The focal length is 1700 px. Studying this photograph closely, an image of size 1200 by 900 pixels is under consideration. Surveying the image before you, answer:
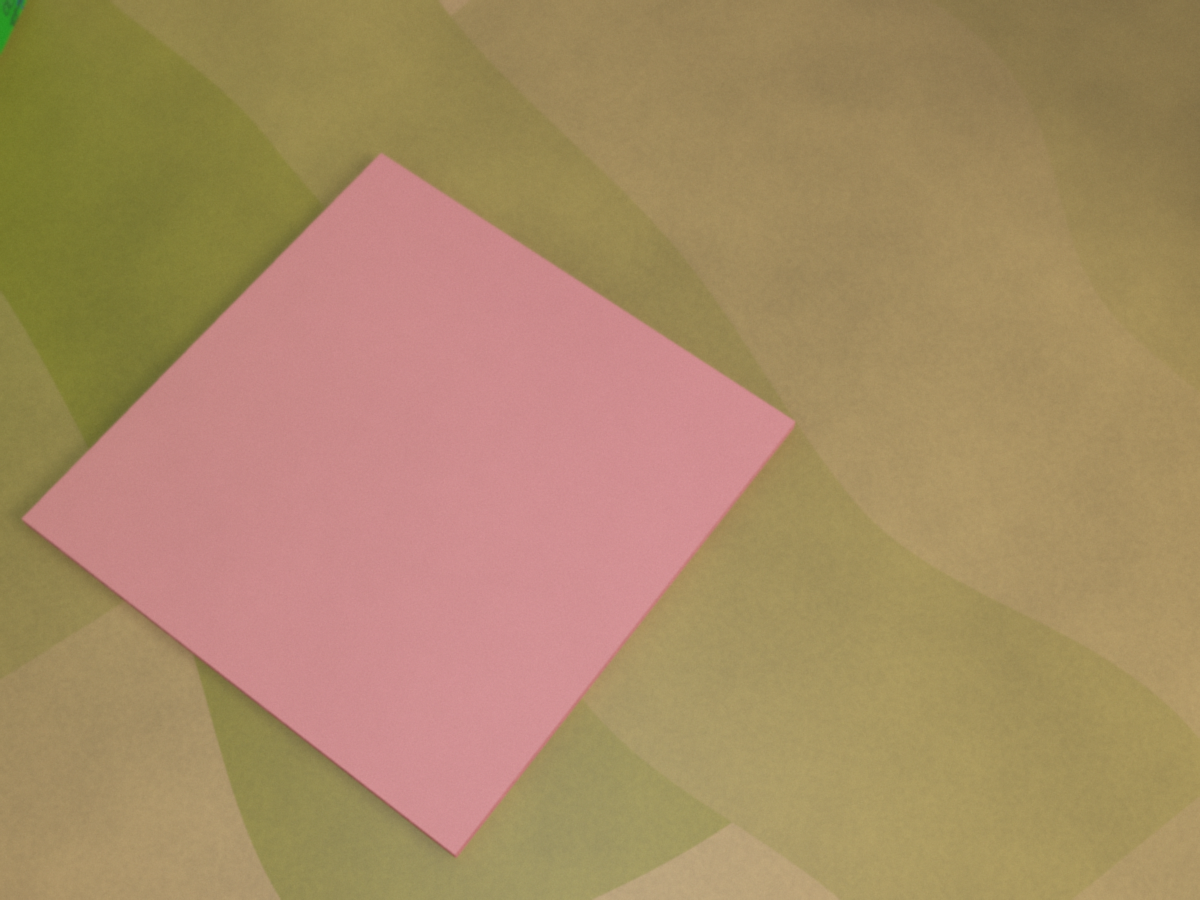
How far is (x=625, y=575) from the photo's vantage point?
244mm

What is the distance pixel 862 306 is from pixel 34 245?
132 millimetres

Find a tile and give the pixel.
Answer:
(413, 494)

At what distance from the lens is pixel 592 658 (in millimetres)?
238

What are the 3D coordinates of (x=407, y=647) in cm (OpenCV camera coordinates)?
(-2.7, 2.8, 23.9)

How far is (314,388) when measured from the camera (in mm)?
256

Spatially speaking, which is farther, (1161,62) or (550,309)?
(1161,62)

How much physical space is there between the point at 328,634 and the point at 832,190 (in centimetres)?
10.8

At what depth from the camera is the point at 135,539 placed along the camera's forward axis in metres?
0.245

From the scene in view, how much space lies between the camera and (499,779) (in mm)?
230

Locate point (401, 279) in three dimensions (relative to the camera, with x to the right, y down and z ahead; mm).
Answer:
(-31, -27, 265)

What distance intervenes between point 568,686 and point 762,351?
0.204ft

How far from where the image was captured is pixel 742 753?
0.234 meters

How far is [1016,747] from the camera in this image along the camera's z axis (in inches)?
9.25

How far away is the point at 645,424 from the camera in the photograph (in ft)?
0.834

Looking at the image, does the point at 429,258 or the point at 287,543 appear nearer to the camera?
the point at 287,543

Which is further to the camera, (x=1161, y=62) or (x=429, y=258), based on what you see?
(x=1161, y=62)

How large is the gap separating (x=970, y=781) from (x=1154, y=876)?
0.027 metres
